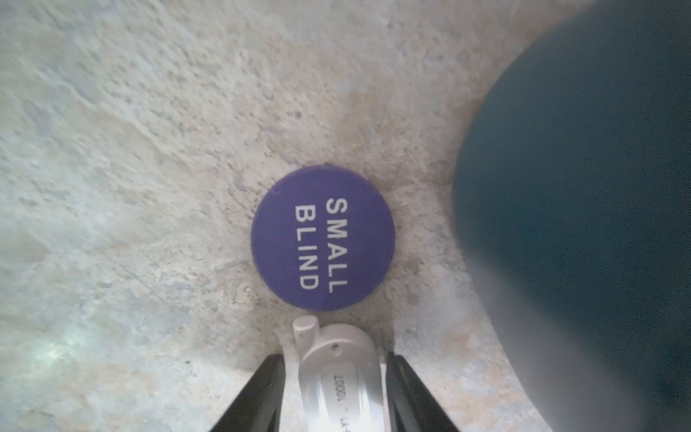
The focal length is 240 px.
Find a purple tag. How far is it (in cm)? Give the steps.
Location: (322, 227)
Opposite edges: (323, 165), (323, 310)
Span in pixels = 310 - 165 = 145 px
Physical span: about 4.6 cm
Distance from the camera = focal length * physical span / span in pixels = 240 * 4.6 / 145 = 7.6 cm
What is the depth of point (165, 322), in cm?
8.4
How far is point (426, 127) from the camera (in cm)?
7.3
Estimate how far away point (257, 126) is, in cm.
7.0
